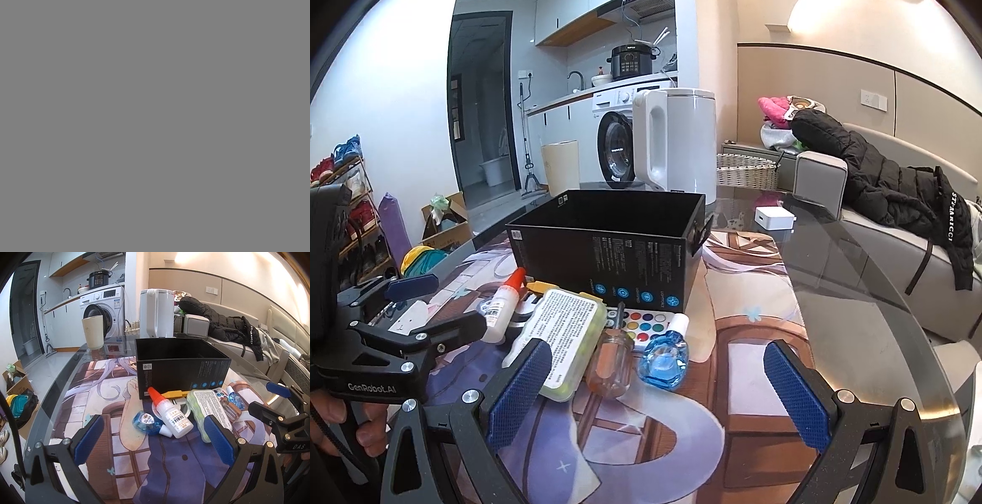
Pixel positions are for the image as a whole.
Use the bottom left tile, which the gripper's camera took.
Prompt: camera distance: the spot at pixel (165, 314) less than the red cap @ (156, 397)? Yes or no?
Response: no

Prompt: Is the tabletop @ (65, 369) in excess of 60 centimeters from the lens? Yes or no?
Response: no

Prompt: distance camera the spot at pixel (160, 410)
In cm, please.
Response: 14.7 centimeters

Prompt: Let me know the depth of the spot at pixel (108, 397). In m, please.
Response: 0.206 meters

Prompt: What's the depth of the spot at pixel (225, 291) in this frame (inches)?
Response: 42.2 inches

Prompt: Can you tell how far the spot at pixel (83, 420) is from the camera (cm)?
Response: 15.9 centimeters

